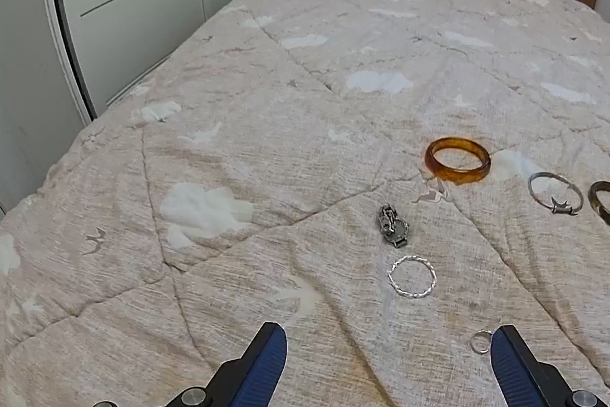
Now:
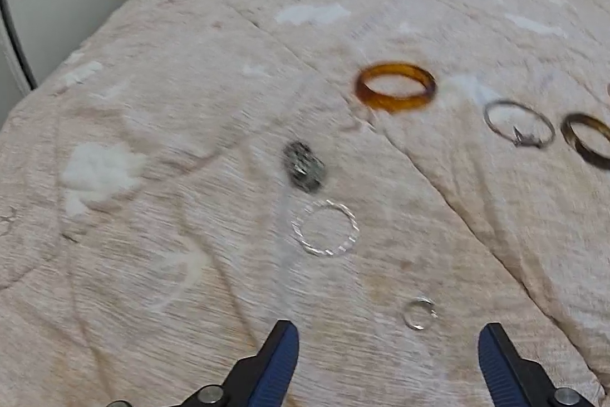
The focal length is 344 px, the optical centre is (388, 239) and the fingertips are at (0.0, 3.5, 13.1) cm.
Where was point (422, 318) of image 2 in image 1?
[484, 345]
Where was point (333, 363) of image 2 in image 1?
[422, 376]
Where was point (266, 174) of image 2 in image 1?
[365, 231]
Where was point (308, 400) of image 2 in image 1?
[405, 402]
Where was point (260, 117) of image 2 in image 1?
[353, 182]
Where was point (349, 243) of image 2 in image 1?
[431, 288]
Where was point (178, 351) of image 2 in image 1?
[294, 367]
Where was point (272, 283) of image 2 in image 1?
[379, 316]
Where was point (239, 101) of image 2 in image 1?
[332, 165]
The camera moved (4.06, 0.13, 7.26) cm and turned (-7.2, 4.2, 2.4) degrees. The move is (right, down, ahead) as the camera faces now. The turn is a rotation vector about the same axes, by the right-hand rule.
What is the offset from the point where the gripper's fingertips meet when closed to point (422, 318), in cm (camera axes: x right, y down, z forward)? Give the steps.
Match in image 1: (484, 345)
Lens distortion: too large to triangulate
Estimated depth: about 20.0 cm
Right of the camera = (x - centre x) * depth / focal length = (422 - 388) * 20.0 / 344 = 2.0 cm
Down from the camera = (y - centre y) * depth / focal length = (318 - 239) * 20.0 / 344 = 4.6 cm
Offset = (right, down, depth) - fingertips = (2.0, 4.6, 20.0) - (0.0, 3.5, 13.1) = (2.0, 1.1, 6.9) cm
Would closing now pinch that exact spot? no
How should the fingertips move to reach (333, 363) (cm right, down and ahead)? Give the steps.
Match in image 1: (422, 376)
Lens distortion: too large to triangulate
Estimated depth: about 17.8 cm
Right of the camera: about -3.1 cm
Down from the camera: about 6.8 cm
Offset = (right, down, depth) - fingertips = (-3.1, 6.8, 17.8) - (0.0, 3.5, 13.1) = (-3.1, 3.3, 4.7) cm
Would closing now pinch that exact spot? no
